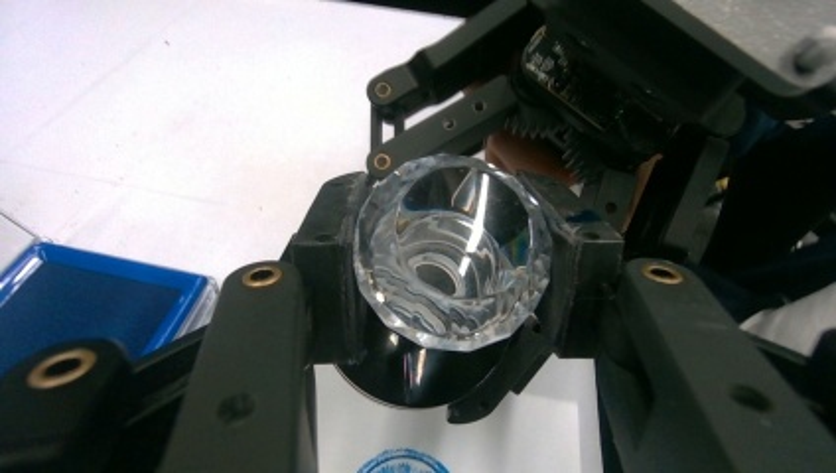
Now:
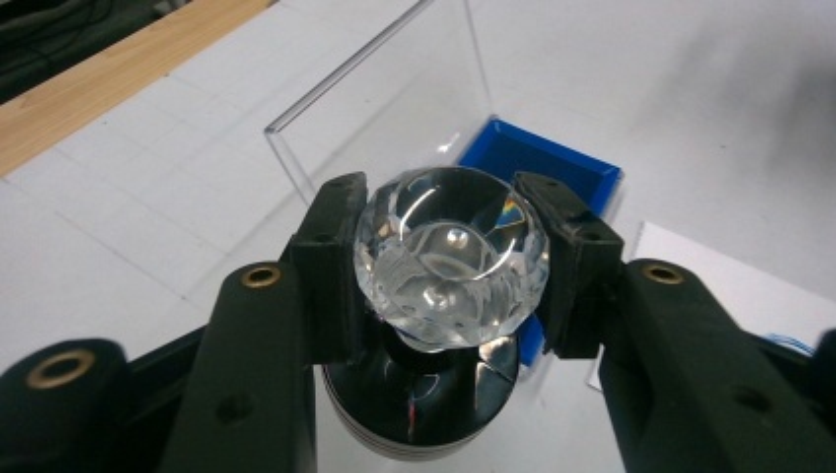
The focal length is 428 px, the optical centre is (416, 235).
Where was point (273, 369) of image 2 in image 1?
on the gripper
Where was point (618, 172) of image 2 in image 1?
[200, 282]
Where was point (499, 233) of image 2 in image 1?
moved
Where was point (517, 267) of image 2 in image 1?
moved
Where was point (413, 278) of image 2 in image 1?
moved
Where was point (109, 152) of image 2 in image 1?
out of view
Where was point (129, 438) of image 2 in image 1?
on the gripper
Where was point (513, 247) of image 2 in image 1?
moved
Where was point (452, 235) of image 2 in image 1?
moved
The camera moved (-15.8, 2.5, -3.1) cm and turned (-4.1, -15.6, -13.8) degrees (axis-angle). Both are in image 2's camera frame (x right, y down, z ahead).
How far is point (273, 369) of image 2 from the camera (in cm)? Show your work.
In image 1: it moves with the camera, so can't triangulate
Depth by eye: about 5.8 cm
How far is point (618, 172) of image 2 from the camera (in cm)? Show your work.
In image 1: (200, 282)
Lens distortion: small
Corrected for the turn = (200, 282) rotated by (4.1, 15.6, 13.8) degrees = (330, 214)
Disparity in x = 330 - 618 = -288 px
Pixels from centre = 330 - 416 = -86 px
Depth = (focal length * move right - pixels from centre * move ahead) / disparity = (428 * (-15.8) - (-86) * (-3.1)) / (-288) = (-6762.4 - 266.6) / (-288) = -7029 / (-288) = 24.4 cm
